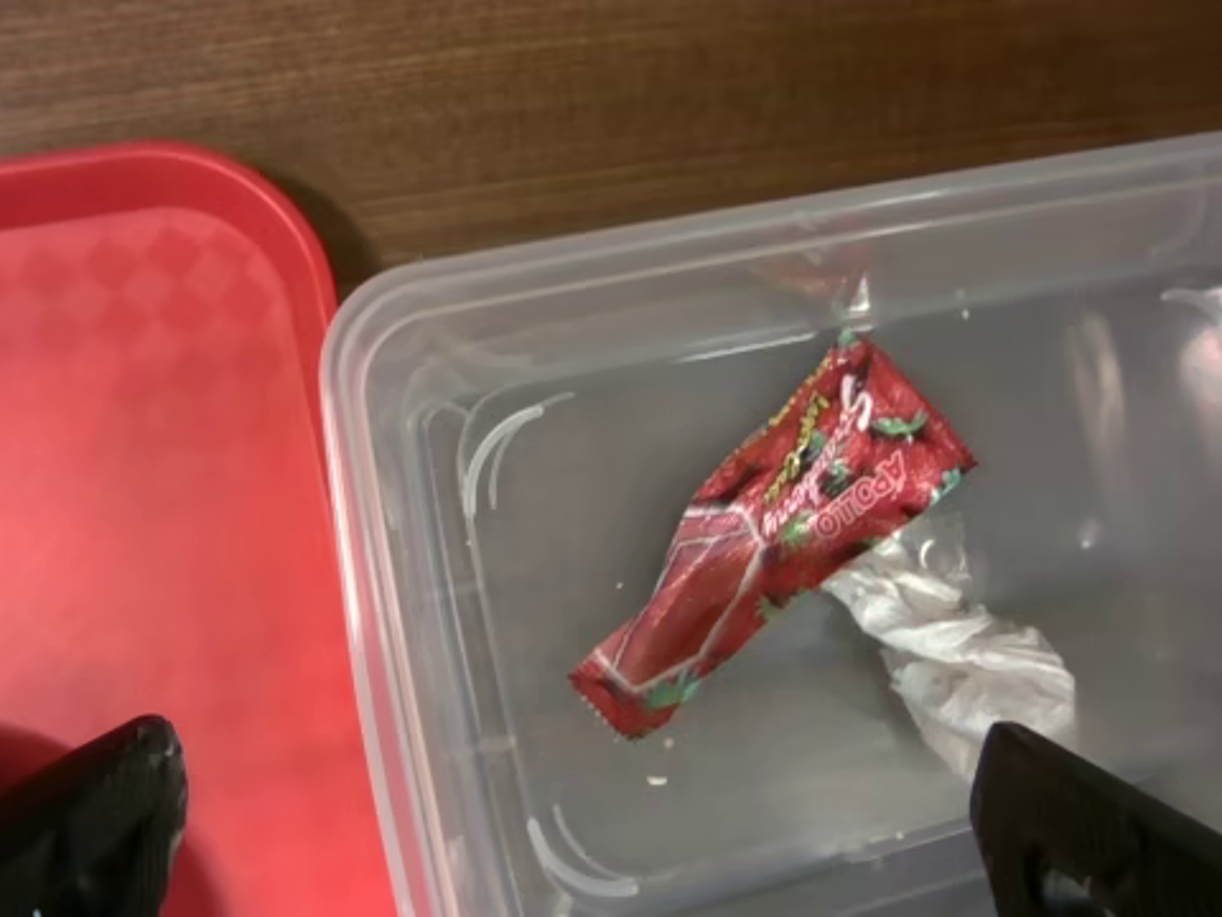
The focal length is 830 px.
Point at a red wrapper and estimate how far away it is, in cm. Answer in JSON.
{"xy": [772, 541], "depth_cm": 24.1}
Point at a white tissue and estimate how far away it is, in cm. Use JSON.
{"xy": [955, 648], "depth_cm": 23.6}
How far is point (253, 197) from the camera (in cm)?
23.2
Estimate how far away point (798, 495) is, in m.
0.243
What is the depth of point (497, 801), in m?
0.239
